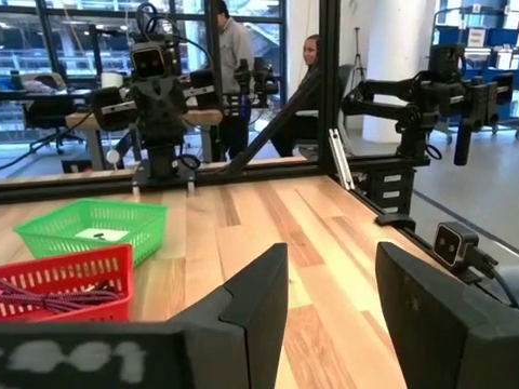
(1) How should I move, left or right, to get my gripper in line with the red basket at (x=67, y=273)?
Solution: Left.
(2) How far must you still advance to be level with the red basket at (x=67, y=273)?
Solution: 21.6 centimetres.
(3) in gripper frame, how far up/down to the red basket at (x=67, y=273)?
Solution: Down 14.3 centimetres.
